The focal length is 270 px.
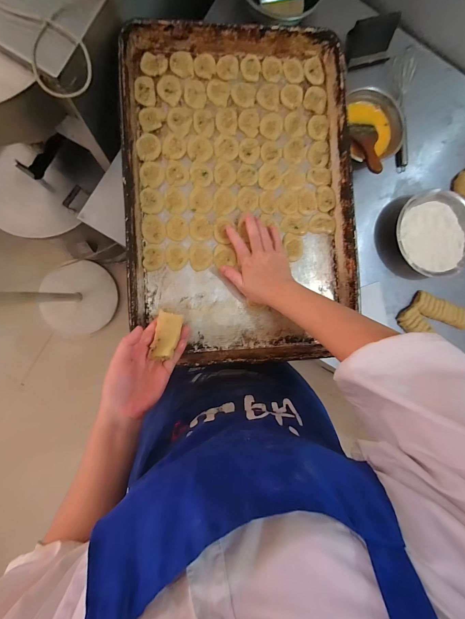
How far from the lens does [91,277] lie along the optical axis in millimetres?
1260

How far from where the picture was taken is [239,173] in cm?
50.5

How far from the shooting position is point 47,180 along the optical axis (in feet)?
2.610

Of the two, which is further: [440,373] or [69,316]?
[69,316]

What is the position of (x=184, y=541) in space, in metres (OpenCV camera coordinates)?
(-0.033, 0.153, 0.186)

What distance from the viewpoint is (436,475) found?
221mm

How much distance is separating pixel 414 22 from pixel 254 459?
105.4cm

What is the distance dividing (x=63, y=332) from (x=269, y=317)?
49.76 inches

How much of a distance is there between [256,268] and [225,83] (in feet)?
1.199

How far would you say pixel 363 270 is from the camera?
63.1 cm

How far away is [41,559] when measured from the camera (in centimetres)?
28.9

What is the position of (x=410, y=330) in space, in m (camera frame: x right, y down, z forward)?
(0.401, 0.044, 0.627)

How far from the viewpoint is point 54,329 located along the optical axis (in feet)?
4.353

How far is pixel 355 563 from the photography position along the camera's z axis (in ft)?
0.552

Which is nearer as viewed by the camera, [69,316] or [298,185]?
[298,185]

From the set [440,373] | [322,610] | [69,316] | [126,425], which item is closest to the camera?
[322,610]

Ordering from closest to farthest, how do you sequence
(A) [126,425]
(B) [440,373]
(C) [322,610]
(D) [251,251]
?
(C) [322,610] < (B) [440,373] < (A) [126,425] < (D) [251,251]

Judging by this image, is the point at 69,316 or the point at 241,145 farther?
the point at 69,316

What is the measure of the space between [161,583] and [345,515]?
0.123m

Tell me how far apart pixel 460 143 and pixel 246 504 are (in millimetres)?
905

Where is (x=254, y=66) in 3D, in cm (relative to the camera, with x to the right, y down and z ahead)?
(4.2, -47.3, 50.1)

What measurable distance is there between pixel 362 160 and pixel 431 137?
0.254 metres

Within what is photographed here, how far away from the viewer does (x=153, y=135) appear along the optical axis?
47.5 centimetres
